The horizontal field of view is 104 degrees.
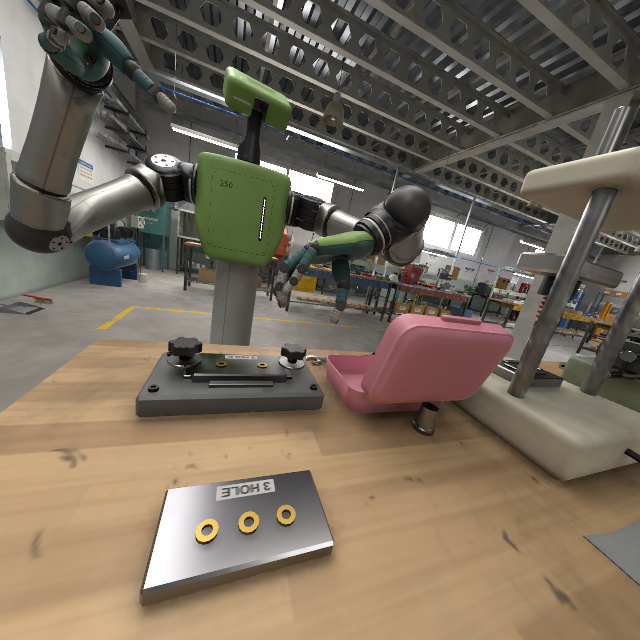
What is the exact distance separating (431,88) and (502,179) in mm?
4713

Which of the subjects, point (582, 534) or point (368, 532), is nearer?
point (368, 532)

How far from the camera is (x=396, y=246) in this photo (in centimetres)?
53.3

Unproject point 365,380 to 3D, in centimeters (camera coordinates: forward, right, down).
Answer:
(34.2, 6.3, 8.4)

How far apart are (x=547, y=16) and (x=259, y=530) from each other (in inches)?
182.22

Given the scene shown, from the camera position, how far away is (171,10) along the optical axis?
335.9 cm

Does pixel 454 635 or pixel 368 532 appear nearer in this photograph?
pixel 454 635

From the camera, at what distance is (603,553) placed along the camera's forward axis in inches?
9.54

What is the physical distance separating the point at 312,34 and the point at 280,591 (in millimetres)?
5000

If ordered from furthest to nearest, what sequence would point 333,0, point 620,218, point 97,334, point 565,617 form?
point 333,0
point 97,334
point 620,218
point 565,617

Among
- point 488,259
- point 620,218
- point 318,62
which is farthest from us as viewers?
point 488,259

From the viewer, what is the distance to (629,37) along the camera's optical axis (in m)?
2.911

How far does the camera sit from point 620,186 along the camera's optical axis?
310 mm

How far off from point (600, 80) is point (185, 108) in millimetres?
7526

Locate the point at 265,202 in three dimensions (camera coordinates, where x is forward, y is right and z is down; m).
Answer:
(0.764, -0.169, -0.364)

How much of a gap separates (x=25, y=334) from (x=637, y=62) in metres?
7.421

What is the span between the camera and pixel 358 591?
0.179 m

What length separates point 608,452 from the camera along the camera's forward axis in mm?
340

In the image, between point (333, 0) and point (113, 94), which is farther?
point (113, 94)

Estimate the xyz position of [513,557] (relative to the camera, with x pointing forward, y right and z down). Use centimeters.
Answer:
(22.3, 17.5, 21.5)

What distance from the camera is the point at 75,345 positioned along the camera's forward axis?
2074 mm

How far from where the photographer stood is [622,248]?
1115.1 cm

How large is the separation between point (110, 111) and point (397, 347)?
679.1cm
